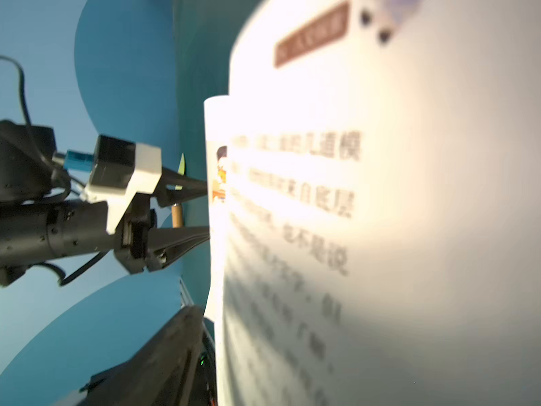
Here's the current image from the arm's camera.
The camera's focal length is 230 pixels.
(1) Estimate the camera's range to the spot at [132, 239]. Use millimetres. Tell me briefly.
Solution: Measured from the camera, the spot at [132, 239] is 239 mm away.
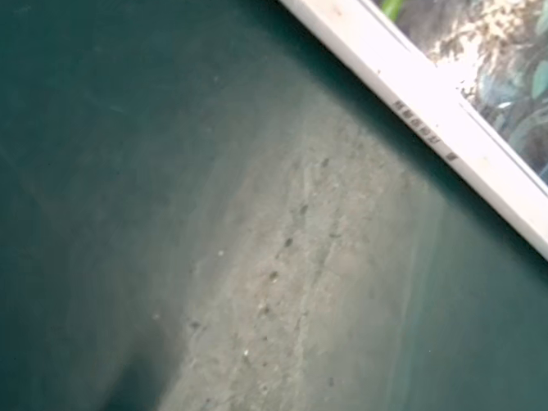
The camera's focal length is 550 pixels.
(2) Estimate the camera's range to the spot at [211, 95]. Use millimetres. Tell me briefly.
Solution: Measured from the camera, the spot at [211, 95] is 130 mm away.
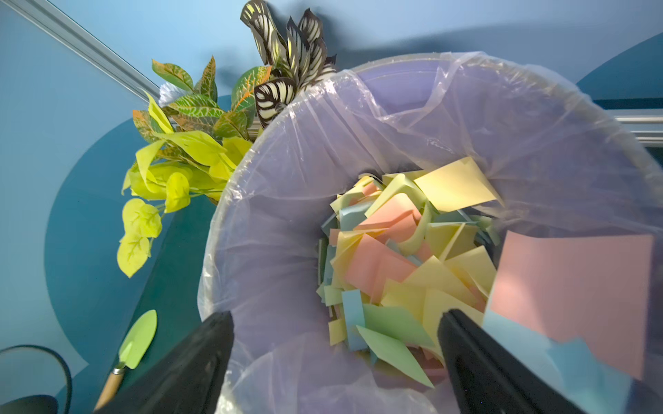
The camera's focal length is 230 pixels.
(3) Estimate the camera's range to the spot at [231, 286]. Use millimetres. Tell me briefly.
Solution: Measured from the camera, the spot at [231, 286] is 163 mm away.
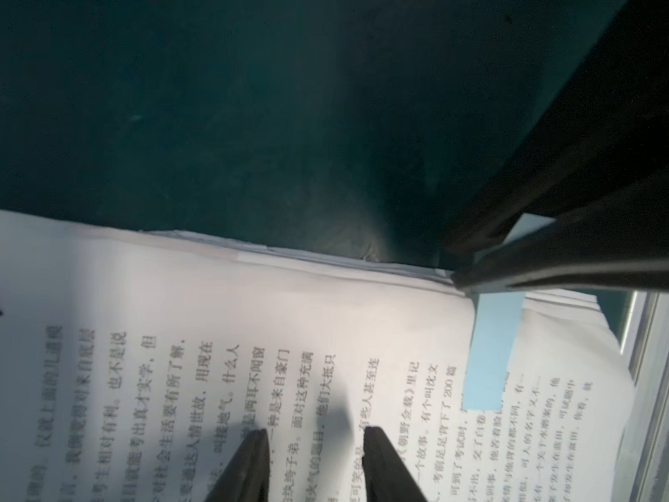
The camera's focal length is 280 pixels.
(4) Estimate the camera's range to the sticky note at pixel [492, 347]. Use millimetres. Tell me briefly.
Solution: Measured from the camera, the sticky note at pixel [492, 347] is 120 mm away.
